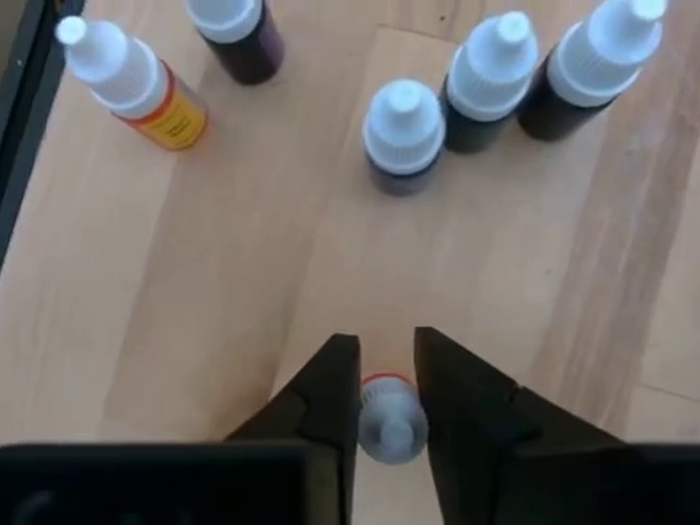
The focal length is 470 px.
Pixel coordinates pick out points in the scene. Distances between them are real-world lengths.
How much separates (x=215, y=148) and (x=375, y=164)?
5.5 cm

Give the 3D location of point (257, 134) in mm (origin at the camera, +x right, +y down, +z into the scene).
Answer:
(-27, -37, 138)

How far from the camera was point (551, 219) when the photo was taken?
131mm

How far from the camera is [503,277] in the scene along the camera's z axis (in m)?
0.130

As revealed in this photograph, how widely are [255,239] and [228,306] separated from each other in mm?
21

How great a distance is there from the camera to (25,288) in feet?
0.458

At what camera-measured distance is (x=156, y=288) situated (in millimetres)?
137

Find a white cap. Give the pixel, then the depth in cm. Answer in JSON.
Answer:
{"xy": [131, 82], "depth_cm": 10.5}

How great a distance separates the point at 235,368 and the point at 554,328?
0.089 m

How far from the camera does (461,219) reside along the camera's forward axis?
13.2cm

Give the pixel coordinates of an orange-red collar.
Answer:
(388,375)

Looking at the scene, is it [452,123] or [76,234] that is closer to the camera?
[452,123]

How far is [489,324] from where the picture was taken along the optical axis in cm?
13.0

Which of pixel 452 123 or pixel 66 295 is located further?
pixel 66 295

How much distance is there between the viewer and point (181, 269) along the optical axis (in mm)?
137

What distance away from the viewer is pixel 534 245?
0.130 meters

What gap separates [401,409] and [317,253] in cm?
5.7

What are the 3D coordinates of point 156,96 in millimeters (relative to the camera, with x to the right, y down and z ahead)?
(-47, -40, 113)
